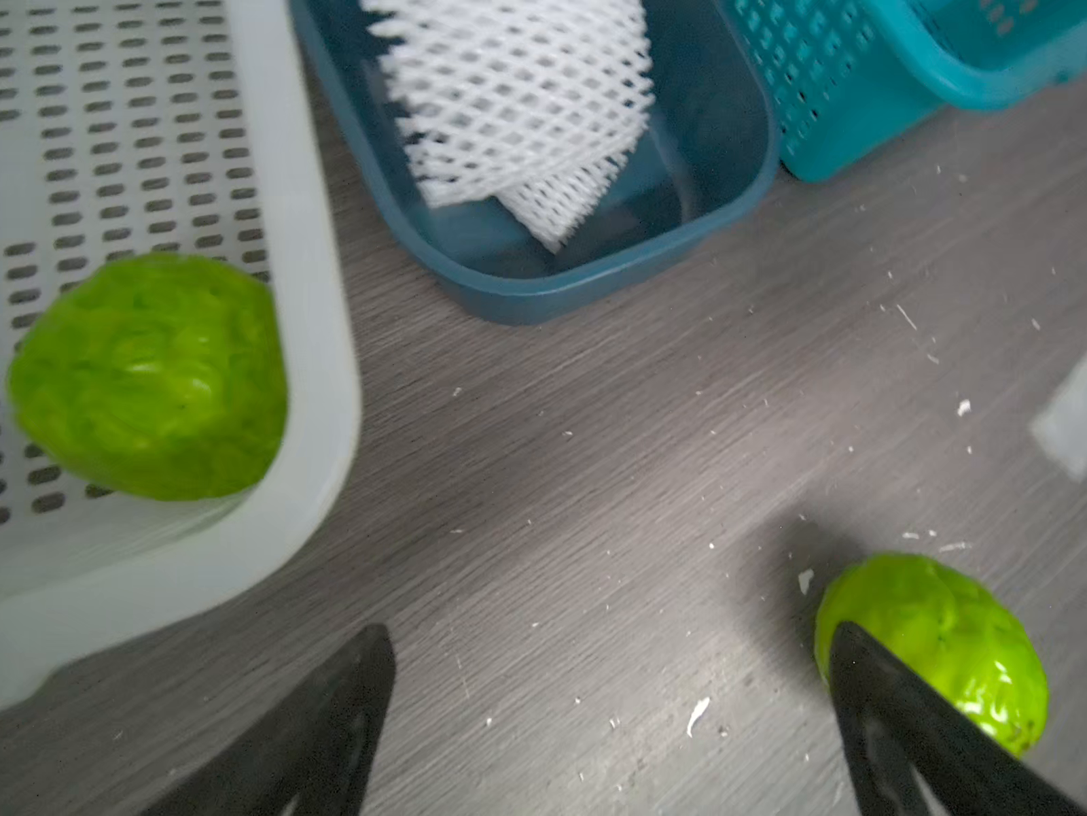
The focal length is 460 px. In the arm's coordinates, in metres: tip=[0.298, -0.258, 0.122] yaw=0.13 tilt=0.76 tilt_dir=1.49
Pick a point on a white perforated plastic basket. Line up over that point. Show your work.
White perforated plastic basket: pixel (125, 126)
Spot straight below the gripper: (553, 588)
Gap right in the image ≈ -0.190 m
Gap up in the image ≈ 0.181 m
Image right, in the arm's axes = (cos(yaw), sin(yaw)) = (cos(0.13), sin(0.13)) = (0.992, 0.130)
Image up, in the arm's axes = (-sin(yaw), cos(yaw)) = (-0.130, 0.992)
Move = gap right · image right + gap up · image up = -0.190 · (0.992, 0.130) + 0.181 · (-0.130, 0.992) = (-0.212, 0.155) m
New position = tip + move = (0.298, -0.258) + (-0.212, 0.155) = (0.086, -0.103) m
Length of the move = √((-0.212)² + 0.155²) = 0.263 m
Lined up before moving (within 0.02 m)? 0.263 ≥ 0.02, so no
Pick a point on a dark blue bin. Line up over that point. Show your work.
Dark blue bin: pixel (696, 177)
Spot straight below the gripper: (553, 588)
Gap right in the image ≈ 0.067 m
Gap up in the image ≈ 0.186 m
Image right, in the arm's axes = (cos(yaw), sin(yaw)) = (cos(0.13), sin(0.13)) = (0.992, 0.130)
Image up, in the arm's axes = (-sin(yaw), cos(yaw)) = (-0.130, 0.992)
Move = gap right · image right + gap up · image up = 0.067 · (0.992, 0.130) + 0.186 · (-0.130, 0.992) = (0.042, 0.193) m
New position = tip + move = (0.298, -0.258) + (0.042, 0.193) = (0.340, -0.065) m
Length of the move = √(0.042² + 0.193²) = 0.198 m
Lined up before moving (within 0.02 m)? 0.198 ≥ 0.02, so no
